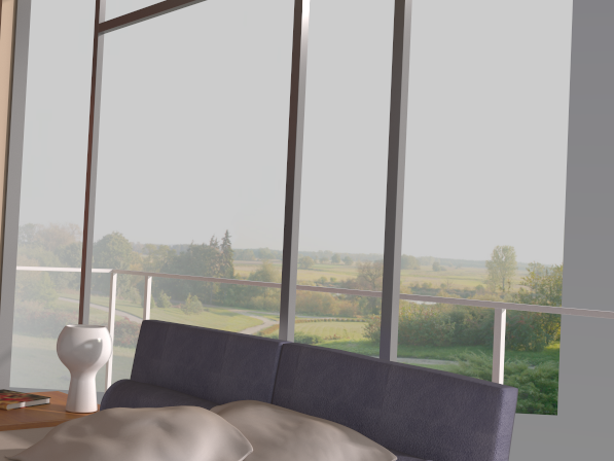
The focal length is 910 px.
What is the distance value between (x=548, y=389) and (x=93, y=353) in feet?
67.1

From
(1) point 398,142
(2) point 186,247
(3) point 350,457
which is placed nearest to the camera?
(3) point 350,457

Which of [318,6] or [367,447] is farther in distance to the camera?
[318,6]

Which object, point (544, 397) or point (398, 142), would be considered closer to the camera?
point (398, 142)

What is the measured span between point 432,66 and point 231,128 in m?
5.17

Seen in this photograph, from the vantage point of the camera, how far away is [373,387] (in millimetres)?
2535

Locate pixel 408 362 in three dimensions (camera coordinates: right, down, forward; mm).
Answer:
(2475, 3225, 22479)

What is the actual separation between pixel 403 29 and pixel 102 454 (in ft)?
5.70

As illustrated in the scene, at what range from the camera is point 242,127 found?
73.8 feet

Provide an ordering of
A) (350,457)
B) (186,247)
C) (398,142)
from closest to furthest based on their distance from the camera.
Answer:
1. (350,457)
2. (398,142)
3. (186,247)

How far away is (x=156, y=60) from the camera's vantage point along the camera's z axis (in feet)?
73.6

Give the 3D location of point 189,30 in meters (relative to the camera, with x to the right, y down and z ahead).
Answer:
(-2.91, -4.97, 22.49)

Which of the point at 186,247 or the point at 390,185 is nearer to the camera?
the point at 390,185

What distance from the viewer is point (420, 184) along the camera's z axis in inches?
890

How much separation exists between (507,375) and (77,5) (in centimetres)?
1397

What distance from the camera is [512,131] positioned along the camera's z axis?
894 inches

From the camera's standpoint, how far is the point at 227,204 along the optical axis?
2242 centimetres

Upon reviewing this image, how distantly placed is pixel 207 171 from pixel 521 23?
8.57m

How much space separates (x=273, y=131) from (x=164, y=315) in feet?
17.3

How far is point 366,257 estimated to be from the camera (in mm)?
22505

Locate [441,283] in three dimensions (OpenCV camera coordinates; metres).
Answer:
(3.28, 1.29, 22.55)

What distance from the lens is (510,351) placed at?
2258 cm

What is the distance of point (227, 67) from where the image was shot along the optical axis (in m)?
22.5
